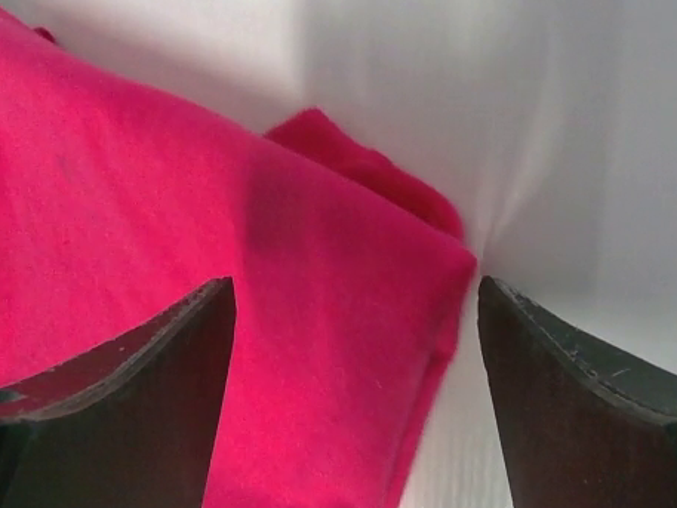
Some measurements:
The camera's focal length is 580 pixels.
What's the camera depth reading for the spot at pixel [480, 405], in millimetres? 173
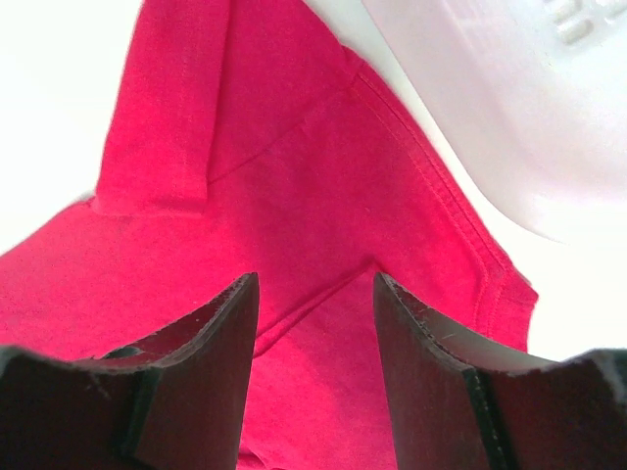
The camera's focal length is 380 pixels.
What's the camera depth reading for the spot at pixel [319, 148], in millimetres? 211
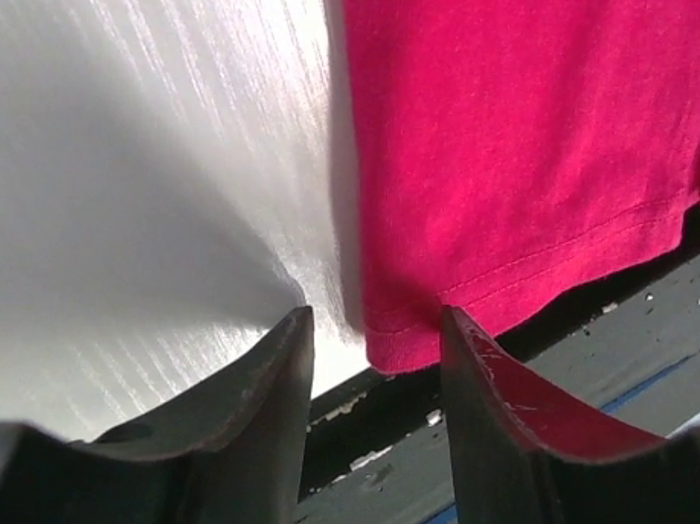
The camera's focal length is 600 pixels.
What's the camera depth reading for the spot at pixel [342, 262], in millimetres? 149
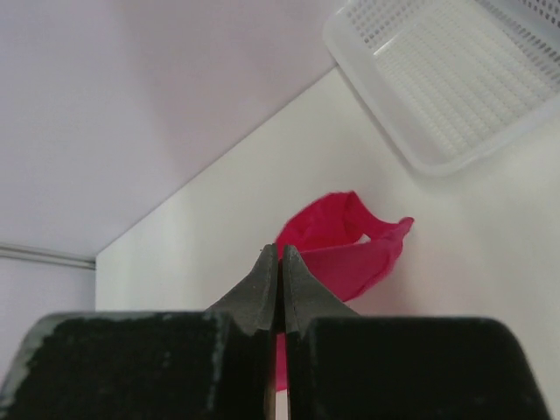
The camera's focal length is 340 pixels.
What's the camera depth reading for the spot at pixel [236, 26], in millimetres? 568
